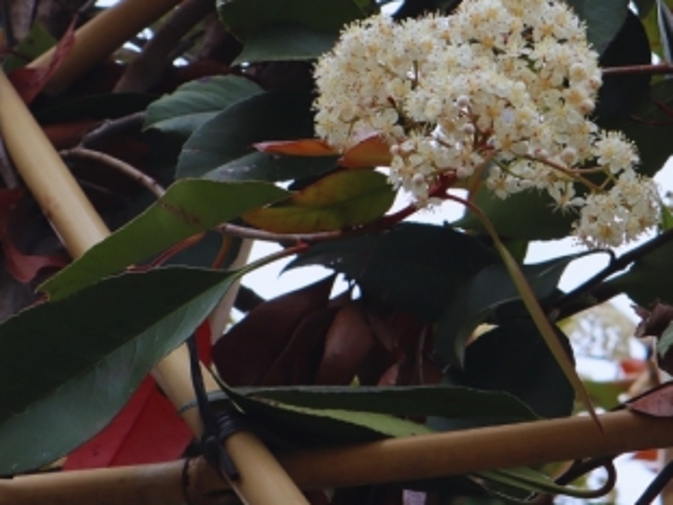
What length does the green leaf @ column 375, row 410 have? Reply in plain English.
Answer:
I'd say 10 centimeters.
Give me the range from the camera to the green leaf @ column 375, row 410. Reply in plain English.
Answer:
It's roughly 81 centimeters from the lens.
what depth is the black cable tie @ column 215, row 419 at
Reply in plain English.
Answer:
80 centimeters.
